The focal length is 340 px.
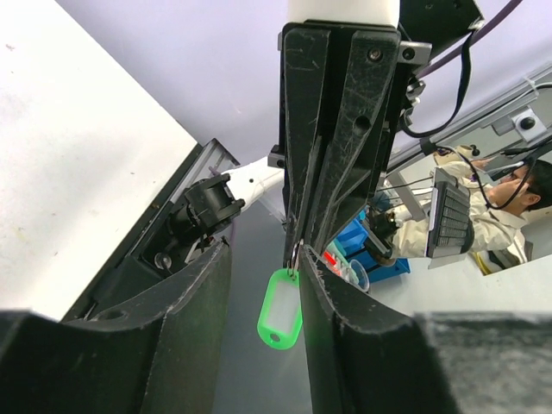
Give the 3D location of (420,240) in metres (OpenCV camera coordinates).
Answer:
(0.651, 0.130, 1.504)

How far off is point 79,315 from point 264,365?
0.34 metres

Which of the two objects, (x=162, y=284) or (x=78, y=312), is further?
(x=78, y=312)

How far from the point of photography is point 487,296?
218.1cm

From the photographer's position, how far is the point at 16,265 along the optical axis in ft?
1.31

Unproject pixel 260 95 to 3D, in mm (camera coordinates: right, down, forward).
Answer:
(-29, -255, 749)

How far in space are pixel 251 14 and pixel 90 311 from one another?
588 mm

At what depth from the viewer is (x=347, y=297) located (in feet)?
0.28

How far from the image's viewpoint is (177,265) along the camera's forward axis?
570 millimetres

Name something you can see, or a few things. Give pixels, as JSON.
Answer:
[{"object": "light-green keyring tag", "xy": [280, 309]}]

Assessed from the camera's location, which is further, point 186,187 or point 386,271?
point 386,271

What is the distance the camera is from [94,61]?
648mm

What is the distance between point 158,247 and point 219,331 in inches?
18.10

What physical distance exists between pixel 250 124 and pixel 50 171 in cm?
43.7

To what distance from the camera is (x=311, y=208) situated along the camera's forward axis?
0.17 meters

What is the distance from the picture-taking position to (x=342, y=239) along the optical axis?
3.850 feet

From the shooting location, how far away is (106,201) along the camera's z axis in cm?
53.0

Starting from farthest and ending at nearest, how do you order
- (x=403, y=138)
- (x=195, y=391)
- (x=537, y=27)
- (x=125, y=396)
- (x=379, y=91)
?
(x=403, y=138) > (x=537, y=27) > (x=379, y=91) > (x=195, y=391) > (x=125, y=396)
